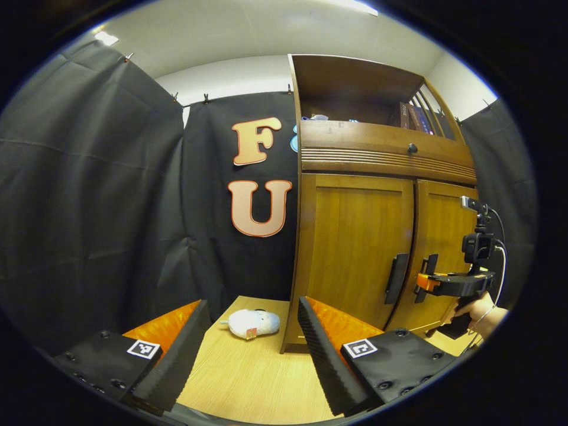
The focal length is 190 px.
Estimate, in the real 3D scene, the distance from the point at (328, 293) to the point at (230, 231). Answer in a sentence.
Answer:
Measured point to point, the point at (328, 293) and the point at (230, 231) are 0.700 metres apart.
Estimate, in the real 3D scene, the distance from the point at (231, 114) to the point at (200, 176). Answer in a sentence.
Answer:
Measured point to point, the point at (231, 114) and the point at (200, 176) are 0.502 metres apart.
Estimate, in the real 3D scene, the distance from the point at (357, 88) to the point at (279, 198). Answer in a sentence.
Answer:
Measured point to point, the point at (357, 88) and the point at (279, 198) are 0.776 metres apart.
Is the distance from the camera to the point at (328, 293) smaller than the distance from the camera to the point at (230, 231)?
Answer:
yes
Camera-to-point at (334, 192) range? Answer in a sentence.
Answer:
In this image, the depth of the point at (334, 192) is roughly 0.412 metres.
